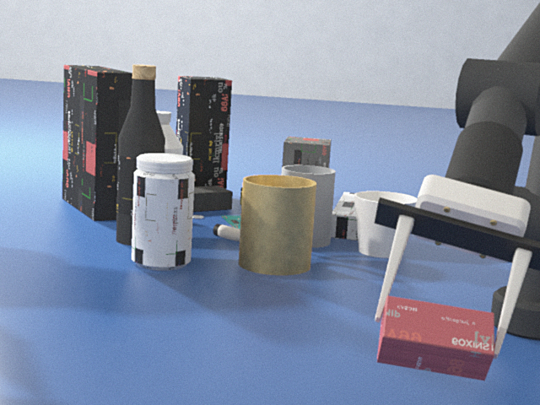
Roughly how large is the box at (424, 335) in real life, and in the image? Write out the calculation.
Real size ≈ 7.2 cm
Edge pixels: (381, 328), (494, 347)
Apparent size = √((494 - 381)² + (347 - 328)²) = 115 px
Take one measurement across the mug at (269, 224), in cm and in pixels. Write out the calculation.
Real size ≈ 8.7 cm
Edge pixels: (240, 222), (313, 227)
Apparent size = √((313 - 240)² + (227 - 222)²) = 73 px
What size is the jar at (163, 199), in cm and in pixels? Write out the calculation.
Real size ≈ 13.7 cm
Edge pixels: (160, 270), (165, 154)
Apparent size = √((165 - 160)² + (270 - 154)²) = 116 px
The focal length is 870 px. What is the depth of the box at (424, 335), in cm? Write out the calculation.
Depth = focal length · real size / apparent size = 870 · 7.2 / 115 = 54.5 cm
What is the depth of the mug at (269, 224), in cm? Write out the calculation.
Depth = focal length · real size / apparent size = 870 · 8.7 / 73 = 103.7 cm
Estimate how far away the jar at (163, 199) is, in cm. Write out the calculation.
Depth = focal length · real size / apparent size = 870 · 13.7 / 116 = 102.8 cm
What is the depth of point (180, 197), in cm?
100.8
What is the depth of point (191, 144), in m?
1.396
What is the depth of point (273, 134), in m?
2.431
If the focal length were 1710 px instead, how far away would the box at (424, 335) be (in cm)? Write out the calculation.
Depth = focal length · real size / apparent size = 1710 · 7.2 / 115 = 107.1 cm
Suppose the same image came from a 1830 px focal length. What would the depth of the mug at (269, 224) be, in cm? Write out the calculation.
Depth = focal length · real size / apparent size = 1830 · 8.7 / 73 = 218.1 cm
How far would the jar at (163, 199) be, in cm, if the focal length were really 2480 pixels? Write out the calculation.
Depth = focal length · real size / apparent size = 2480 · 13.7 / 116 = 292.9 cm
